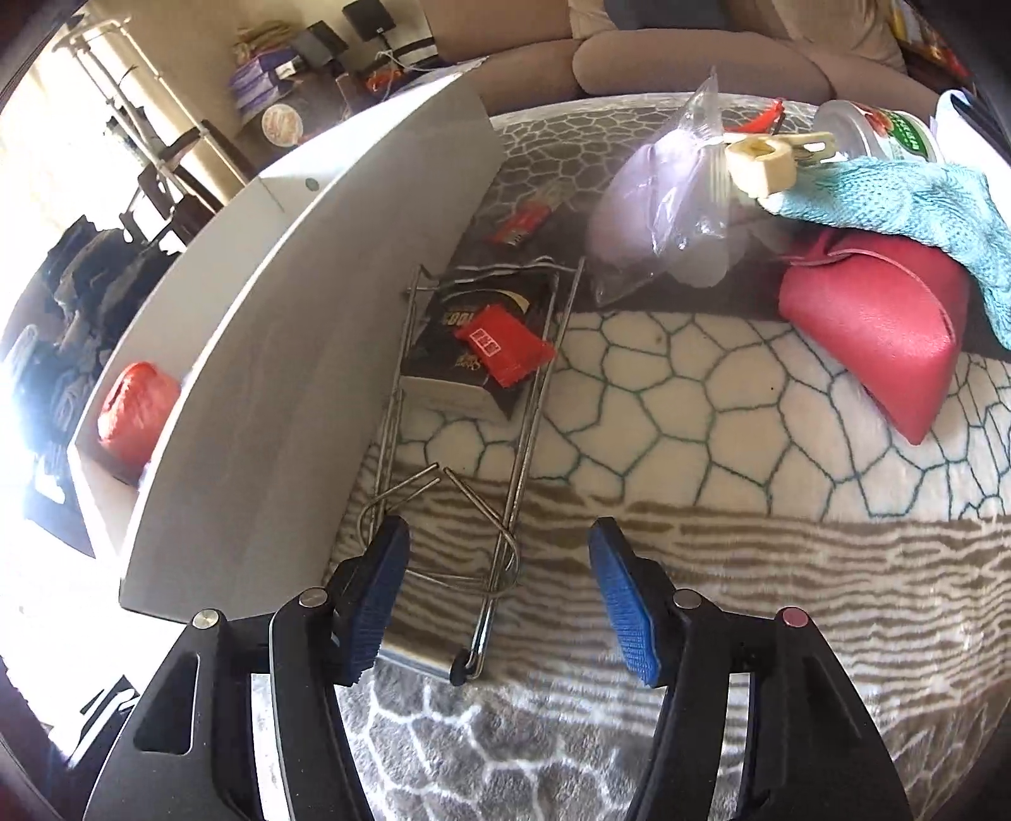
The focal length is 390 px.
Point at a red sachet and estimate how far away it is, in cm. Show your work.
Position in the image: (506, 347)
Endpoints: (481, 364), (526, 325)
Span in pixels = sqrt((526 - 481)^2 + (364 - 325)^2) = 60 px
True span ≈ 2.4 cm
Depth = focal length * true span / span in pixels = 390 * 2.4 / 60 = 15.6 cm
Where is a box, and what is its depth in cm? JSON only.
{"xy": [285, 353], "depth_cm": 13.9}
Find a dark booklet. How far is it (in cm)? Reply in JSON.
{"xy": [468, 353], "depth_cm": 16.2}
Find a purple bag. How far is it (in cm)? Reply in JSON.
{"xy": [658, 208], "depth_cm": 12.7}
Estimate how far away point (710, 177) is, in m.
0.10
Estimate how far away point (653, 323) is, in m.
0.17
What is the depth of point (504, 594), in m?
0.14
